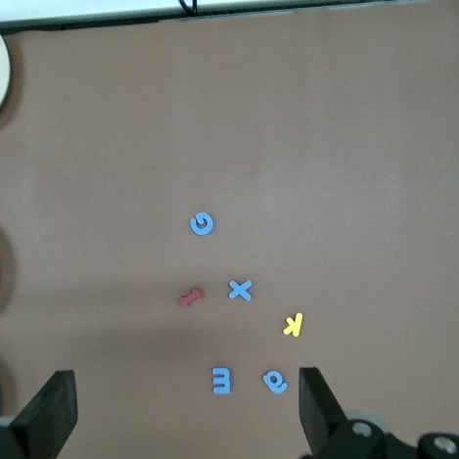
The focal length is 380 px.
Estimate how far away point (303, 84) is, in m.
0.544
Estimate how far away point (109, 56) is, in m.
0.566
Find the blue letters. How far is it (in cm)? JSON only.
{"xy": [222, 381], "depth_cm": 54.3}
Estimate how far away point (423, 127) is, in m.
0.531
